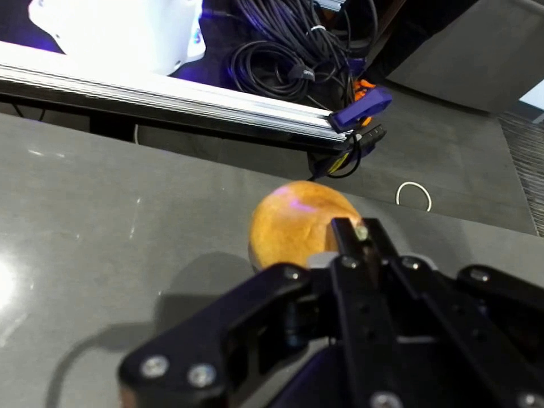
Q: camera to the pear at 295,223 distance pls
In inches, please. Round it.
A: 7 in
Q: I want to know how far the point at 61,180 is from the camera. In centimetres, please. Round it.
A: 29 cm
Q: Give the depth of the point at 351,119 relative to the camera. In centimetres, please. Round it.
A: 49 cm
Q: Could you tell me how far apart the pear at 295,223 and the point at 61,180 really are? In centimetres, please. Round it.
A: 19 cm
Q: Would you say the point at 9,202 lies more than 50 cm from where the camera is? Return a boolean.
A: false
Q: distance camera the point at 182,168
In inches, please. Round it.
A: 13 in
